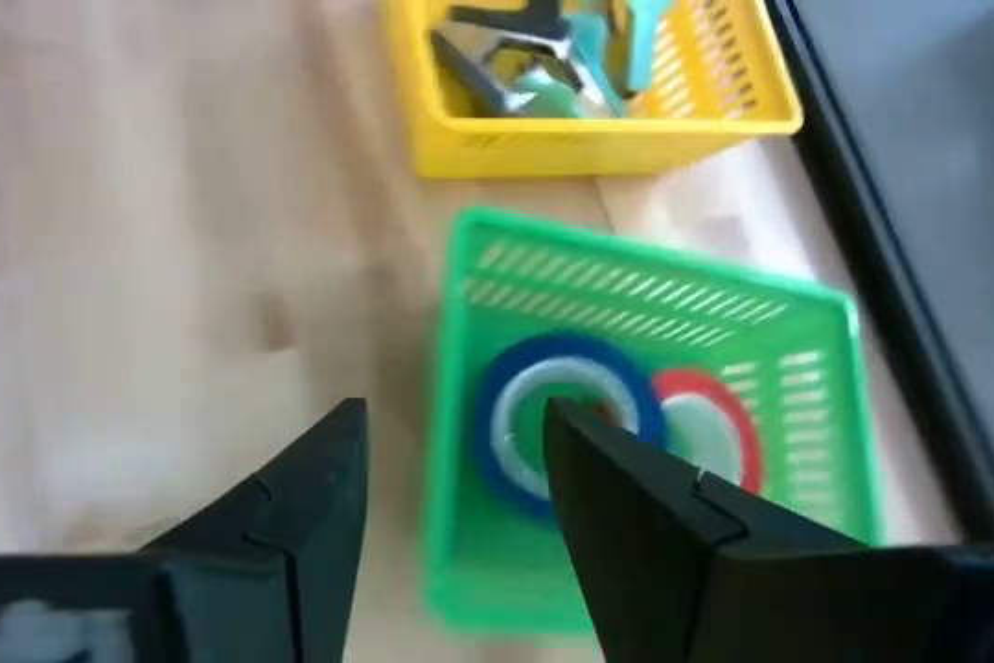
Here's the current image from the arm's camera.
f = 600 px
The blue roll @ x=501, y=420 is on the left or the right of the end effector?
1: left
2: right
2
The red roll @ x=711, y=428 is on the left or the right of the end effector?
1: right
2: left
1
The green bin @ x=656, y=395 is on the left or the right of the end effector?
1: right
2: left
1
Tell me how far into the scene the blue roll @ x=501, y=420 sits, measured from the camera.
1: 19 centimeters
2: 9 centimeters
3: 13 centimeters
1
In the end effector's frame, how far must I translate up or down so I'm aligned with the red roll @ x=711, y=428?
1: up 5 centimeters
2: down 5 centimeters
2
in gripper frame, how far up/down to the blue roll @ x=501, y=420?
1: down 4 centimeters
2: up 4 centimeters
1
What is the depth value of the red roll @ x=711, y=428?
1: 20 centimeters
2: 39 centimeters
1
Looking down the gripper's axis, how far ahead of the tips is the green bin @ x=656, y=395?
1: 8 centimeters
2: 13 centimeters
1
